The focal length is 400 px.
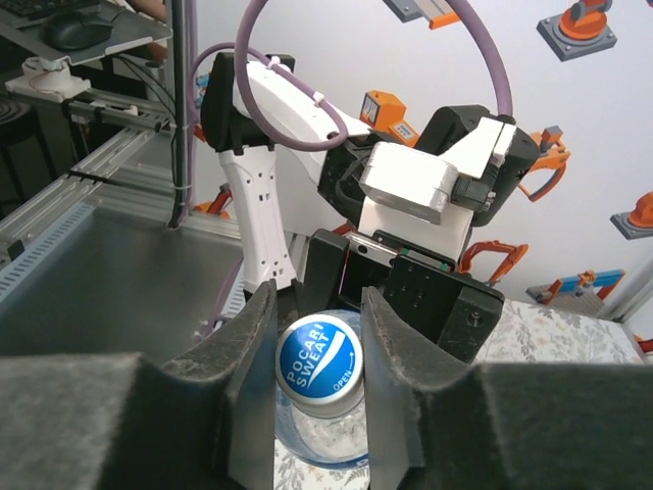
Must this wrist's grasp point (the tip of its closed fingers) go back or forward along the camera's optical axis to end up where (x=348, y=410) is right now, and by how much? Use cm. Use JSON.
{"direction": "back", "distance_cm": 3.5}

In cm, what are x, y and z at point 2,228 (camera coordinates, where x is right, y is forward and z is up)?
(-60.6, 73.8, 2.8)

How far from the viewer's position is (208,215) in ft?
2.948

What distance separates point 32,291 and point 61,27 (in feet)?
1.361

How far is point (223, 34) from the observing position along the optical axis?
2.230 ft

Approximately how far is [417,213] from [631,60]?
66.8 centimetres

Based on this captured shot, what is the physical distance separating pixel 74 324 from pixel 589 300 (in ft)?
3.501

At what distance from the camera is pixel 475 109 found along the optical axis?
276mm

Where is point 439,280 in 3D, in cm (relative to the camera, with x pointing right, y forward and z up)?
(5.9, 21.4, -2.0)

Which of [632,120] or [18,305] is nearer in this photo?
[18,305]

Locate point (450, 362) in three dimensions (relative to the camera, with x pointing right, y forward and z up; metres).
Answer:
(0.023, 0.077, -0.023)

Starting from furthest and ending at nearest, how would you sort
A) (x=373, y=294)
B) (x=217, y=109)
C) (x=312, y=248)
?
(x=217, y=109) > (x=312, y=248) > (x=373, y=294)

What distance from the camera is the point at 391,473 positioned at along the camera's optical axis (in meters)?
0.072

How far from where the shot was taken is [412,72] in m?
0.680

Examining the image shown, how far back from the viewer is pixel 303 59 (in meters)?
0.689

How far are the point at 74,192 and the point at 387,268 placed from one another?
0.878 meters

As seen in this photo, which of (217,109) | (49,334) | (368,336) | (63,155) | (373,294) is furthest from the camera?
(63,155)

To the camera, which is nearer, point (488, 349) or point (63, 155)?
point (488, 349)

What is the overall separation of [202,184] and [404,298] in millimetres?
732

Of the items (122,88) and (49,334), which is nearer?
(49,334)

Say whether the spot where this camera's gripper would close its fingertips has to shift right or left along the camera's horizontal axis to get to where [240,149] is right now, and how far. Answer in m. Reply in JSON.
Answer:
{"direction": "left", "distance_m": 0.105}

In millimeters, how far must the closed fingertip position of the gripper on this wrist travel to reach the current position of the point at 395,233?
91

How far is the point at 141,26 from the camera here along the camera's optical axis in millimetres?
629

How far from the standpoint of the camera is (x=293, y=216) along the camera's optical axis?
34.94 inches

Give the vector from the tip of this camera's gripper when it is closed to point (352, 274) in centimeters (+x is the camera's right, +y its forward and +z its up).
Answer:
(1.6, 9.8, 0.0)

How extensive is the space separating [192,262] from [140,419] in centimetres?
79.0

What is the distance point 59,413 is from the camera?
3.2cm
